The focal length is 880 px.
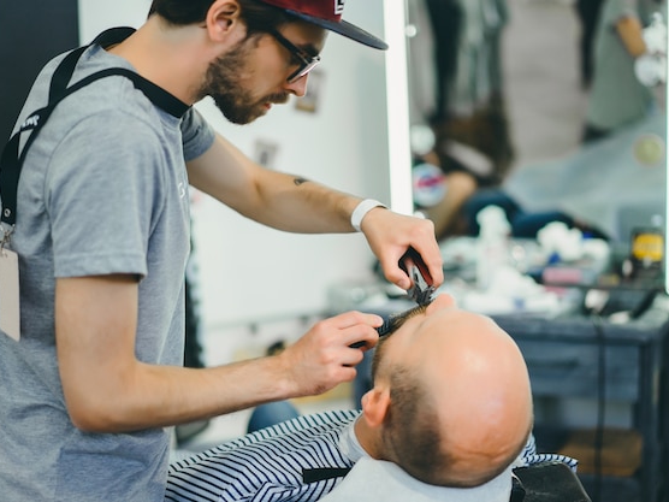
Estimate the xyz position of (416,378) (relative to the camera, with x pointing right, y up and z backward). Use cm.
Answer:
(12, -18, -123)

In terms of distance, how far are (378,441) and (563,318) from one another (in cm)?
120

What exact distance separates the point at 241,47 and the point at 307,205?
459 millimetres

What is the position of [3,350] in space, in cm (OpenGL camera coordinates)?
(-46, -14, -123)

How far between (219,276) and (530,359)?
1.05 m

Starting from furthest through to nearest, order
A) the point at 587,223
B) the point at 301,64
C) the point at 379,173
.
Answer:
the point at 379,173
the point at 587,223
the point at 301,64

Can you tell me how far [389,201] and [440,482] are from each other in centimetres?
193

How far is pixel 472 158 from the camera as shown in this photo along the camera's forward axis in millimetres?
2816

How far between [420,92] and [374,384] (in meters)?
1.69

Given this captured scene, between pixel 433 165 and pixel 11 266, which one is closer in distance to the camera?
pixel 11 266

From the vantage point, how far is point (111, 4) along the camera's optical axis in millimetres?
2458

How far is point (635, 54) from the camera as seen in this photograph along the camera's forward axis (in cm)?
252

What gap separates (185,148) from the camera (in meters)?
1.55

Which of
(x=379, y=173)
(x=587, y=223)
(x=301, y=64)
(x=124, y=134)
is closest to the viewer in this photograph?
(x=124, y=134)

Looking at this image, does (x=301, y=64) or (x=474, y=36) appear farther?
(x=474, y=36)

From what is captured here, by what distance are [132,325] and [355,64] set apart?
7.16 ft

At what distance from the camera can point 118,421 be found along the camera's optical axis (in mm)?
1107

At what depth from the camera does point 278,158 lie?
9.89ft

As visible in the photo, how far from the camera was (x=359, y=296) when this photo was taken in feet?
9.23

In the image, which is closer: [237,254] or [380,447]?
[380,447]

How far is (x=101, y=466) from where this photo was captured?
1210mm

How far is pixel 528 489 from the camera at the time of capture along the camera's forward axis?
4.32 ft

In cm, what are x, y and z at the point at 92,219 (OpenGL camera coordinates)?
(-29, 4, -105)
